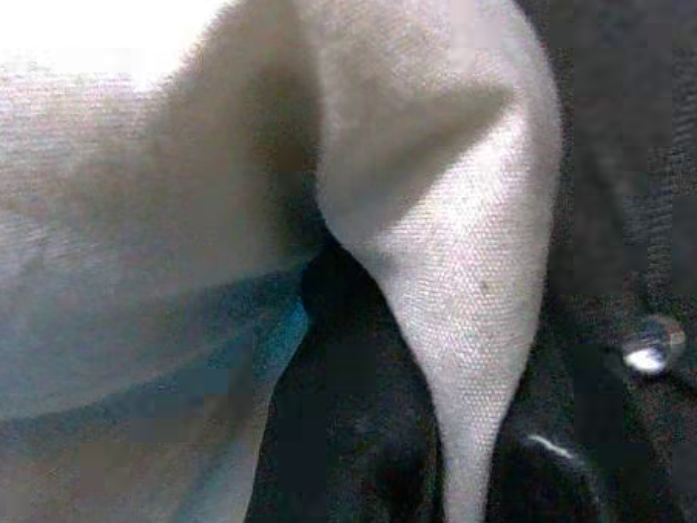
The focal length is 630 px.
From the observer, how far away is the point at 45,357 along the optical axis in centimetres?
6.3

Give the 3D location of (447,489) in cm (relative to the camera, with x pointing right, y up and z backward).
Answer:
(1.0, -2.2, -6.1)

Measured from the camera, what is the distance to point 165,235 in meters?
0.059

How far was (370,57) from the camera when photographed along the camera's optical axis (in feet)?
0.184

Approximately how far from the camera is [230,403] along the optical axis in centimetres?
8.9

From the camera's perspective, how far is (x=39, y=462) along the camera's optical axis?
0.262 ft

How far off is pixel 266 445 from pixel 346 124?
3.2 cm

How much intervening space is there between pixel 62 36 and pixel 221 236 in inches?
0.91

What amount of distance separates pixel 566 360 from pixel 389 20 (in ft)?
0.119

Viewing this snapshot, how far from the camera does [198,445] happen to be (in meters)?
0.089

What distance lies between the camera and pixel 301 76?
2.28 inches

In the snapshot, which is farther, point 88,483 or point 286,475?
point 88,483

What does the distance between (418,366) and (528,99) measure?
0.091ft

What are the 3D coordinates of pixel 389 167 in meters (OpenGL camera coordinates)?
(0.004, 0.009, -0.061)

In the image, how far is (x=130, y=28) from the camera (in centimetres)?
5.4

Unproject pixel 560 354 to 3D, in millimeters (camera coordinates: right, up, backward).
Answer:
(21, -9, -61)

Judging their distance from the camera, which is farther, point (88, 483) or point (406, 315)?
point (88, 483)

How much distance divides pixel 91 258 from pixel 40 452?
0.114ft

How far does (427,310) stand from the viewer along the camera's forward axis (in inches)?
2.38

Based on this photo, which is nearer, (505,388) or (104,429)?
(505,388)
